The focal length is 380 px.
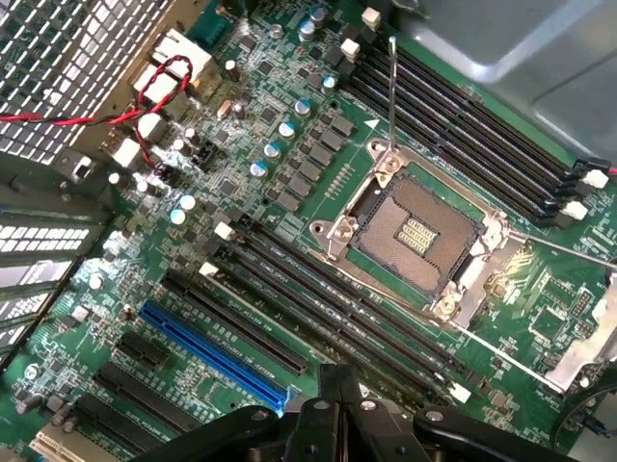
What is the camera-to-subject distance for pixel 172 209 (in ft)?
0.69

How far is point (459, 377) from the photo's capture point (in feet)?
0.67

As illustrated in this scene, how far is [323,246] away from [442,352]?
0.09m

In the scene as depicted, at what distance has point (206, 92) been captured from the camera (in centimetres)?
20.4

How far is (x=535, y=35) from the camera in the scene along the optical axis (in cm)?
16.8

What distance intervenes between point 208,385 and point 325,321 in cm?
7.4

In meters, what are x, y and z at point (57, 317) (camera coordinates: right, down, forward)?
(-0.137, 0.045, 0.206)

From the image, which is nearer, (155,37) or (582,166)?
(155,37)

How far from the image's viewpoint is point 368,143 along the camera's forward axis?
8.36 inches

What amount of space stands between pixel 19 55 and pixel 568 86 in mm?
228

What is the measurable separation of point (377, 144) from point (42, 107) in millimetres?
159

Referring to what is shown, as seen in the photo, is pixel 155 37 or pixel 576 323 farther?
pixel 576 323

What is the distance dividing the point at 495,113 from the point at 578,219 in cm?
7.4

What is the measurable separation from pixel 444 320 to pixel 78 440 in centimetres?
20.6

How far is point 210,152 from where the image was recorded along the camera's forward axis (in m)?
0.20

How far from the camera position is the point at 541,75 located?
0.18 m

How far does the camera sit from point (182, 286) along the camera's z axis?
0.20m

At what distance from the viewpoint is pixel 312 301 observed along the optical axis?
0.21 meters

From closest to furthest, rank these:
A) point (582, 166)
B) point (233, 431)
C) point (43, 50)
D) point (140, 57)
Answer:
point (233, 431) → point (43, 50) → point (140, 57) → point (582, 166)

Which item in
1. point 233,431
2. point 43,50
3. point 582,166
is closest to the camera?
point 233,431

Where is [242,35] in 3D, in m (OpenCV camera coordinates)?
(-0.037, -0.113, 0.213)

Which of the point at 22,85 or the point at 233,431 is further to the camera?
the point at 22,85

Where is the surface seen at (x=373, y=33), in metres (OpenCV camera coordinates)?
(0.034, -0.105, 0.194)
